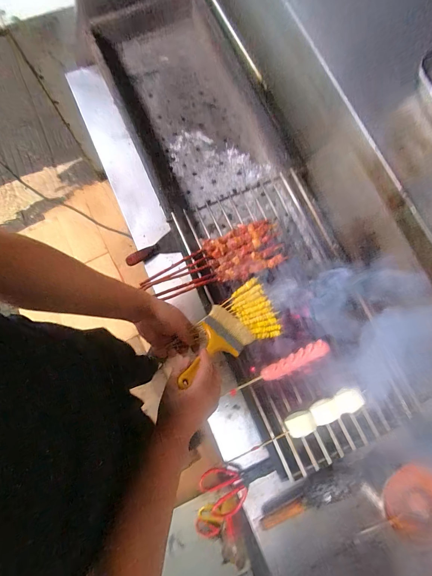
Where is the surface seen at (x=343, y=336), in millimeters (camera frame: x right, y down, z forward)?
(246, 93, 546)

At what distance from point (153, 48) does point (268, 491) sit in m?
1.221

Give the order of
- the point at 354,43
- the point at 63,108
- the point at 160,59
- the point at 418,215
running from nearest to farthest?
the point at 418,215 → the point at 160,59 → the point at 354,43 → the point at 63,108

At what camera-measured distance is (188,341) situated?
0.553 m

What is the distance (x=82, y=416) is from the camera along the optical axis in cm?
42.2

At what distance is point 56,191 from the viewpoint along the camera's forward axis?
1.520 meters

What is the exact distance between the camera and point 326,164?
631 millimetres

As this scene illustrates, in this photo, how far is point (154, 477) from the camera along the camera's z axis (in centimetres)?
39.6

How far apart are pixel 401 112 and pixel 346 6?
0.993 metres

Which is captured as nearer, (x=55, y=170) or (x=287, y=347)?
(x=287, y=347)

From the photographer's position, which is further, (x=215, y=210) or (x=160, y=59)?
(x=160, y=59)

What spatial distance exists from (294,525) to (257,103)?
1067 millimetres

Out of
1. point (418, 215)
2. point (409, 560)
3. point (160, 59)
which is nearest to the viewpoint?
point (418, 215)

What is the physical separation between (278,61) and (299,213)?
0.327 m

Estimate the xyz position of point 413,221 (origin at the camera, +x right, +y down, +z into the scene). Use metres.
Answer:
(0.278, -0.093, 0.399)

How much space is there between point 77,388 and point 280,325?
37.6cm

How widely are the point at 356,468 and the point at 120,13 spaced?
4.152 ft

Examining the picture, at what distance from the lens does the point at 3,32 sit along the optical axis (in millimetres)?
1224

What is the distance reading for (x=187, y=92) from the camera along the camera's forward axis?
798mm

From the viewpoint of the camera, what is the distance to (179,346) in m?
0.554

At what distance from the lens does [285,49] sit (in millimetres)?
590

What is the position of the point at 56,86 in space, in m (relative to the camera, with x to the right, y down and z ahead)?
(-0.730, -0.924, 1.301)

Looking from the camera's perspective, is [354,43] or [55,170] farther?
[55,170]
